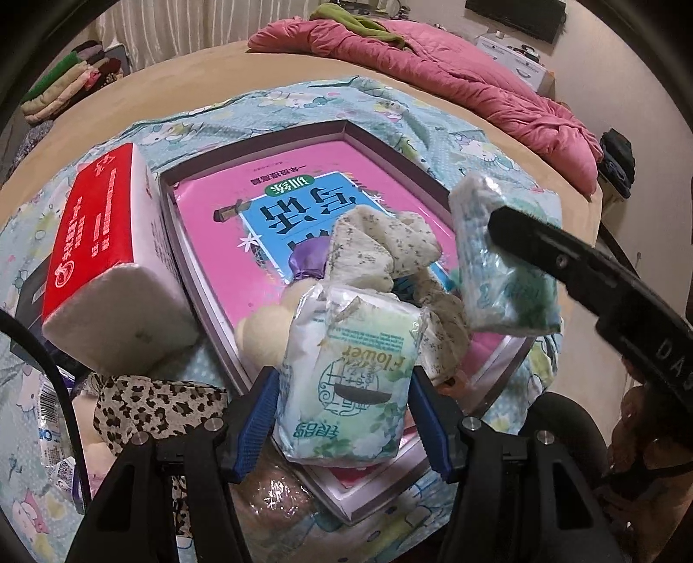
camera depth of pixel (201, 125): 11 inches
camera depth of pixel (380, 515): 5 inches
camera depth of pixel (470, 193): 4 inches
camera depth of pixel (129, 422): 4 inches
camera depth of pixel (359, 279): 5 inches
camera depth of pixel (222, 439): 3 inches
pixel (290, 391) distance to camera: 4 inches
